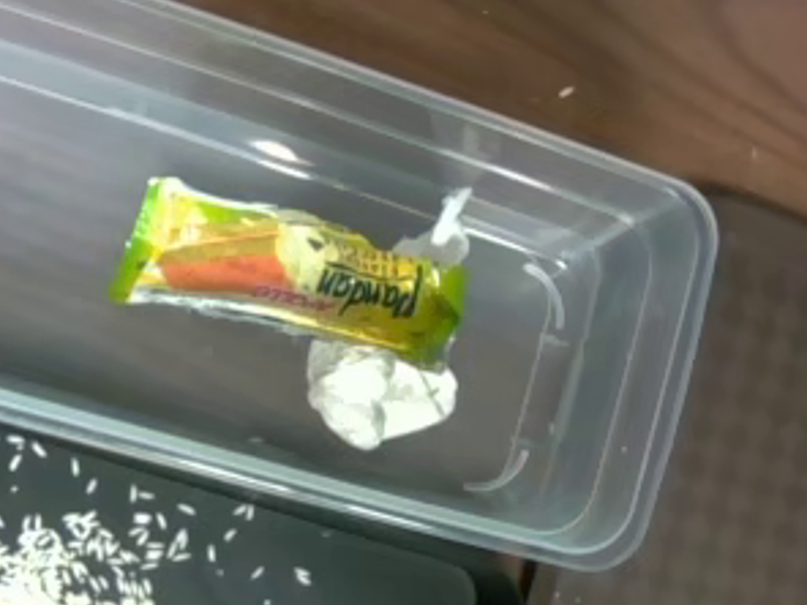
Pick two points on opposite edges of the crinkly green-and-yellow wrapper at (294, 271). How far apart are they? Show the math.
True span ≈ 13.2 cm
Endpoints: (131, 236), (462, 308)
Apparent span = sqrt((462 - 131)^2 + (308 - 236)^2) = 339 px
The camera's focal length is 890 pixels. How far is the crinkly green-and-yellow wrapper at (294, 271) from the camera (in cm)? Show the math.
Distance = focal length * true span / apparent span = 890 * 13.2 / 339 = 34.7 cm
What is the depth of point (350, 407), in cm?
34.2
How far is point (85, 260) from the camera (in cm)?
35.8
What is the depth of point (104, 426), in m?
0.298
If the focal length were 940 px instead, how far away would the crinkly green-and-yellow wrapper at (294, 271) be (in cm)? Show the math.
Distance = focal length * true span / apparent span = 940 * 13.2 / 339 = 36.6 cm
